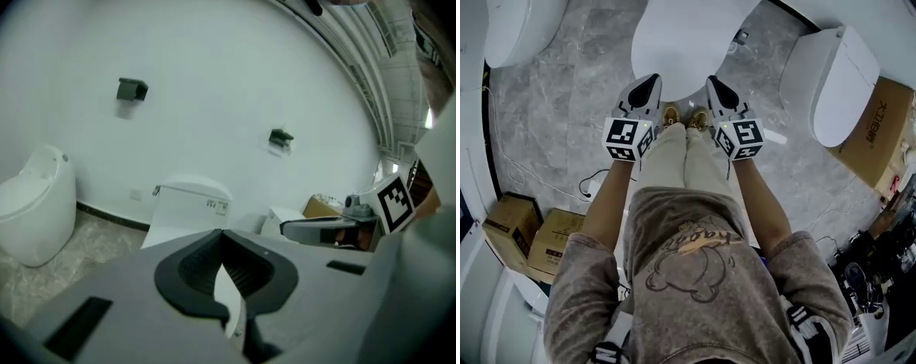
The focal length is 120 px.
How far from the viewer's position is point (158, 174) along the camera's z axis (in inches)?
30.05

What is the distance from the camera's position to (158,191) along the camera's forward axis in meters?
0.507

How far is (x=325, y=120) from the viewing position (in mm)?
1019

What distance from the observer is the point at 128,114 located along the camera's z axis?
0.562m

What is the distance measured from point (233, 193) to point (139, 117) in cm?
91.4

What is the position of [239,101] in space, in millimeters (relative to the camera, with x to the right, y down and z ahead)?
(88, -585, 736)

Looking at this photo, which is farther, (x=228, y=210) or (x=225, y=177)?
(x=225, y=177)

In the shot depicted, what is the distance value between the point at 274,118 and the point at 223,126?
1.455 feet

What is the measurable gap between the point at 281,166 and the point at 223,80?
0.869m

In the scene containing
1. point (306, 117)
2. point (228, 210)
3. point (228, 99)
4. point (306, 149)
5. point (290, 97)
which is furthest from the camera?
point (306, 149)

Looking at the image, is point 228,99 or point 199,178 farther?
point 228,99

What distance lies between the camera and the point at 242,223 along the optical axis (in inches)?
44.57

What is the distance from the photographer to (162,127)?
66.4 centimetres

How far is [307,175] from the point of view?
3.887ft

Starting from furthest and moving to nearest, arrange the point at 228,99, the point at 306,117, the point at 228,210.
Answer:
1. the point at 306,117
2. the point at 228,99
3. the point at 228,210

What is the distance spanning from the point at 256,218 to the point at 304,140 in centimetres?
91.9

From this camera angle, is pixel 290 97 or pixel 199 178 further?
pixel 290 97

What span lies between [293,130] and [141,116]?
1.224 metres

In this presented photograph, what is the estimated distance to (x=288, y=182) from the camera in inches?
44.47

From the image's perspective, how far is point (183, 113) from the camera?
2.199 feet

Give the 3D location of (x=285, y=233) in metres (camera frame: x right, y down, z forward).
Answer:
(0.089, 0.081, 0.168)

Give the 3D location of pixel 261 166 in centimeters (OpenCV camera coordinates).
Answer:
(28.1, -13.0, 97.3)

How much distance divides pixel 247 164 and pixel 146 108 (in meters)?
0.844
